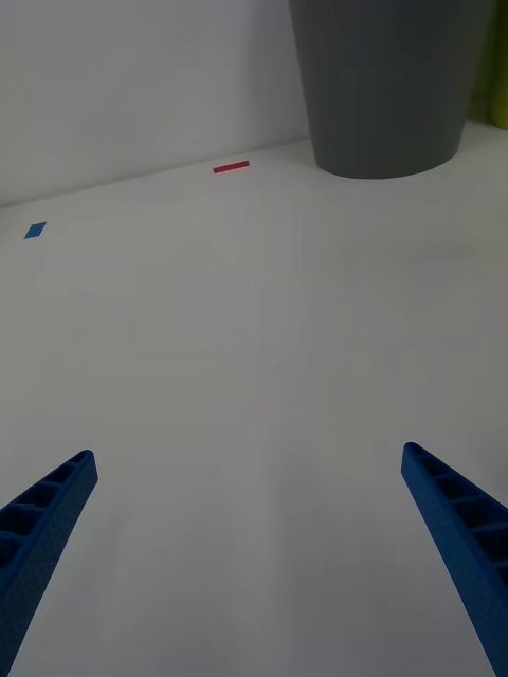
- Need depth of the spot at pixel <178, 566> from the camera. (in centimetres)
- about 17.5 centimetres
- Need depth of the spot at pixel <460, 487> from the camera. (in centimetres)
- about 12.0 centimetres
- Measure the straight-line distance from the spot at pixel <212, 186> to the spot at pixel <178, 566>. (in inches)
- about 16.3 inches
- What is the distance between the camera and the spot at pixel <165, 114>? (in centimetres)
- about 51.0 centimetres
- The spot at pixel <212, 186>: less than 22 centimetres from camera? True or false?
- false
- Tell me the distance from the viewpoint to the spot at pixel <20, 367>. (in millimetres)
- about 295 millimetres
